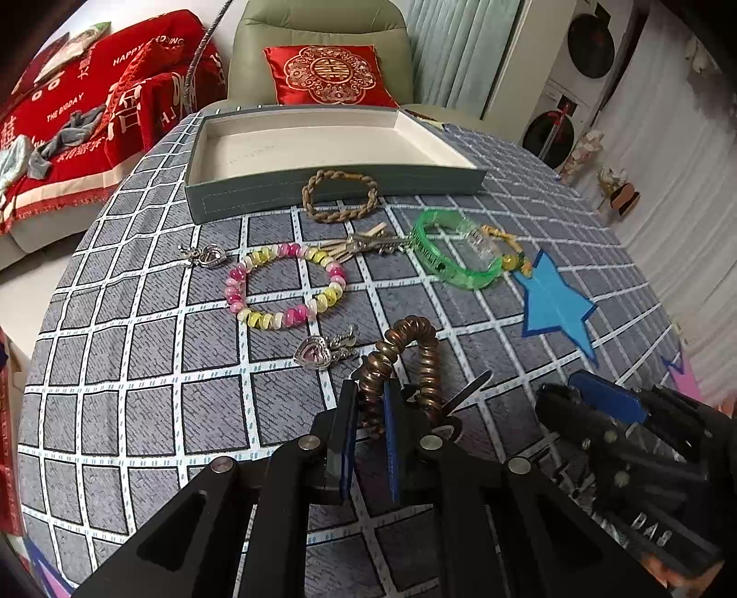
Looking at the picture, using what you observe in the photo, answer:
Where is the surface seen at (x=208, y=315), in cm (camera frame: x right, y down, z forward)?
(-9.3, 0.1, 14.3)

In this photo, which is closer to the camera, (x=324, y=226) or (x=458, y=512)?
(x=458, y=512)

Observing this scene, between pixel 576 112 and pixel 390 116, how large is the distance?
1.834m

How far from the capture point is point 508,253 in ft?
0.770

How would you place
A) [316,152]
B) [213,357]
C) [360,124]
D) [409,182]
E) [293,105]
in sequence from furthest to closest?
[360,124] → [293,105] → [316,152] → [409,182] → [213,357]

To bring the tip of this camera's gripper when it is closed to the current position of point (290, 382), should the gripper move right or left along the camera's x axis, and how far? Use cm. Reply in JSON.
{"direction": "left", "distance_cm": 3.9}

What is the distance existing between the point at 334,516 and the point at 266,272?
14.2cm

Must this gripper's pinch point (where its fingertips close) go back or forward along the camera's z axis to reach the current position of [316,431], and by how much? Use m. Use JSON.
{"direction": "back", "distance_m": 0.045}

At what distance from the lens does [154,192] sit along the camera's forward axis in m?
0.202

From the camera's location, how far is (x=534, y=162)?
0.488 meters

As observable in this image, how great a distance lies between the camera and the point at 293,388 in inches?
5.17

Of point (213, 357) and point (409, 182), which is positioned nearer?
point (213, 357)

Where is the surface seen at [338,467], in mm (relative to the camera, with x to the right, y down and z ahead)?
(-9, 43, 71)

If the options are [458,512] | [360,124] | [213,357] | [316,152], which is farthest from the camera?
[360,124]

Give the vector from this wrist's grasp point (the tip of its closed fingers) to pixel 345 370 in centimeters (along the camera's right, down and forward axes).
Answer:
(-1.3, -0.6, 1.1)

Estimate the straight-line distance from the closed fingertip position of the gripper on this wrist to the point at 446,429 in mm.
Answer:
44

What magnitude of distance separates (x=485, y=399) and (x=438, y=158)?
0.307 meters

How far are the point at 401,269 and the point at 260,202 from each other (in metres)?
0.121

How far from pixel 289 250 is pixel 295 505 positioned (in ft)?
0.514

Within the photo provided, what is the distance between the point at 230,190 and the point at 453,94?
1180 millimetres

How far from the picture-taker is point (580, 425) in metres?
0.102

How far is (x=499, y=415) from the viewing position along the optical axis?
5.60 inches

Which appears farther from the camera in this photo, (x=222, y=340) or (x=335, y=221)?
(x=335, y=221)

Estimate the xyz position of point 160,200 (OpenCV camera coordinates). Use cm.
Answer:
(-19.9, -10.8, 19.6)

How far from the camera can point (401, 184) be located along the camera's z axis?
0.239 m

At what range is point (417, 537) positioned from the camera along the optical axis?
98mm

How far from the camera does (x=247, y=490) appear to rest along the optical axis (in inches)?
2.37
